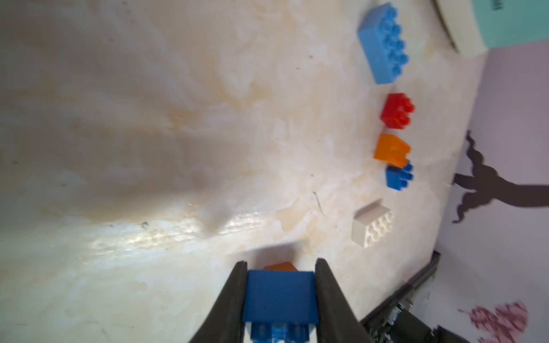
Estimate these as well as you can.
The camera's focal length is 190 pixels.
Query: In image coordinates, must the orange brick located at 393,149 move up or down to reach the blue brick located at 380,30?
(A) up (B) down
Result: A
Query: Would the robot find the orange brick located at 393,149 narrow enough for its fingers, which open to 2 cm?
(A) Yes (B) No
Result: B
